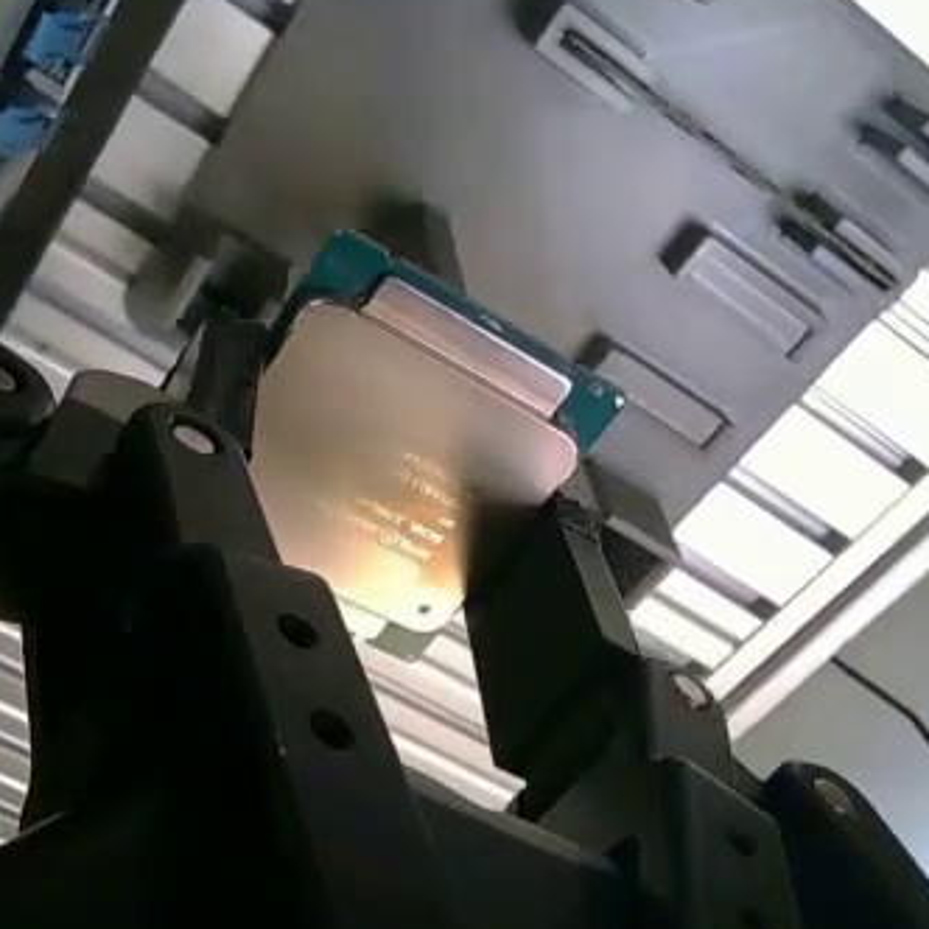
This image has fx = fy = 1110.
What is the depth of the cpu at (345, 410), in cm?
13.8
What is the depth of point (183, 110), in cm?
34.8
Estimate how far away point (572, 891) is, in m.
0.086
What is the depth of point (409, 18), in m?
0.329
